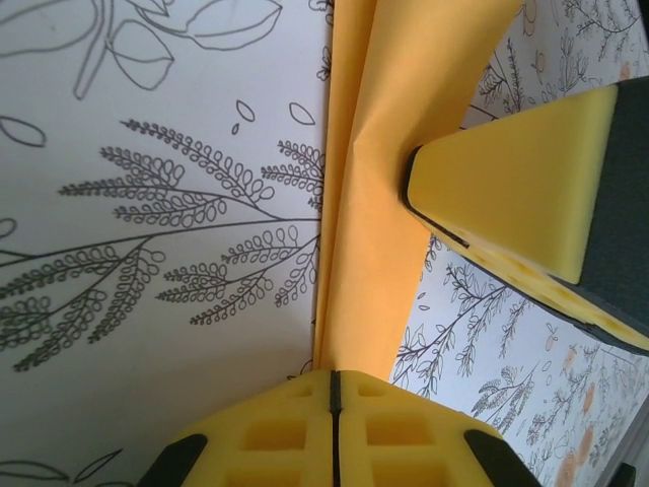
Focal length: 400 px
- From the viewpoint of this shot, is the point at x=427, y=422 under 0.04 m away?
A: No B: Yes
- A
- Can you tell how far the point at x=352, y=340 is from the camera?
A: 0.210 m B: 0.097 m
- B
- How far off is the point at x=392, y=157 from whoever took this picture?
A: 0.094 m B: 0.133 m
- A
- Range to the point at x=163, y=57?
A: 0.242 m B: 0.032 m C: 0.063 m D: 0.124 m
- C
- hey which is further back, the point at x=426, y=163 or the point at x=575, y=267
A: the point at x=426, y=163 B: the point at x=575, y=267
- A
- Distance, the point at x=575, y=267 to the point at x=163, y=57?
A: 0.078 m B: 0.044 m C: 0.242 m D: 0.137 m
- A
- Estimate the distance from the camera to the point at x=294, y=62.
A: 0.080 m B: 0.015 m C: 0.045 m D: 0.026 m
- A
